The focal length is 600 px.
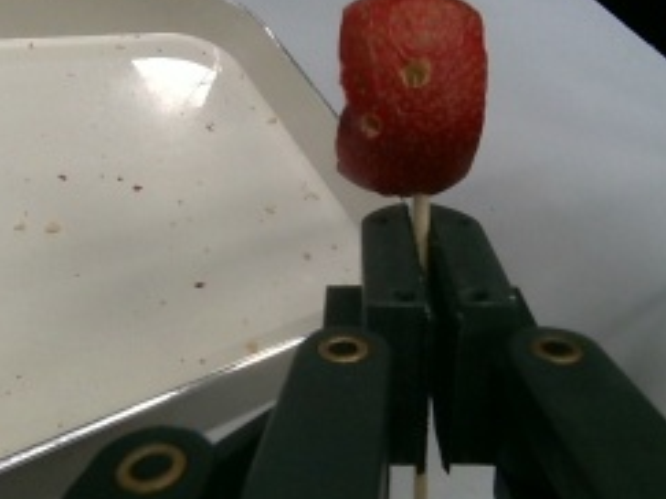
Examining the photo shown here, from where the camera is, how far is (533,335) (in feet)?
0.235

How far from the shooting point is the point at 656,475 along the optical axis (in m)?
0.051

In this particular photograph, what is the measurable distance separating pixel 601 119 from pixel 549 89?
0.106 feet

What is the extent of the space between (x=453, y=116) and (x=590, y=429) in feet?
0.150

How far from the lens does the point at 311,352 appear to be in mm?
71

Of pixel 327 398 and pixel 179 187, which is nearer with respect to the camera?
pixel 327 398

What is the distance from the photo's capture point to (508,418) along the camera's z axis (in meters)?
0.071

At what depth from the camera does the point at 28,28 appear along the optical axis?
19.8 cm

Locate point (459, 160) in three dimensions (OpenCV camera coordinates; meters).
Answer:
(0.019, -0.013, 0.089)

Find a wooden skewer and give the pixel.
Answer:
[420,223]

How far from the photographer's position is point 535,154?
269mm

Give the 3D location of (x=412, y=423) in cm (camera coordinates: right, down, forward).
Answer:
(1.1, 2.3, 8.0)

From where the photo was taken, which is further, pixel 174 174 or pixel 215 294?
pixel 174 174

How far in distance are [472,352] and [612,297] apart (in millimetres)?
173

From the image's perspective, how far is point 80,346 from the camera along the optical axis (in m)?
0.143

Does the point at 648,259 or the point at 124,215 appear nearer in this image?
the point at 124,215

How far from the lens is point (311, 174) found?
205 mm

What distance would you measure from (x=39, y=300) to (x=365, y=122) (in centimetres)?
10.1
